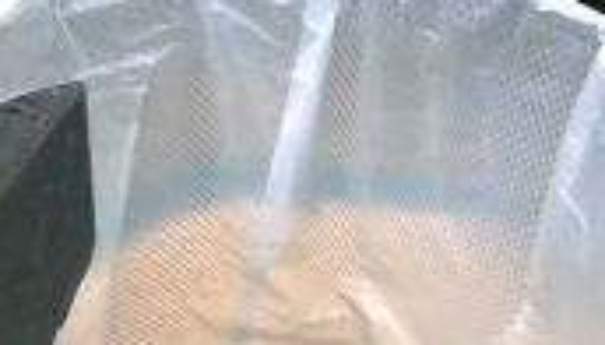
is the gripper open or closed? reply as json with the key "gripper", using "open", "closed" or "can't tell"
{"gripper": "can't tell"}
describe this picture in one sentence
a blurry close-up of see-through plastic with a fine mesh-like pattern, with a tan area showing through the lower part and a dark angular shape at the left edge.
Depth estimate for the point @ x=300, y=184, please. Reply in plain English.
Along the camera's viewing axis, the point @ x=300, y=184 is 0.300 m out.
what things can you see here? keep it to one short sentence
a clear plastic bag or liner, something tan behind it, and a dark block-like shape on the left.
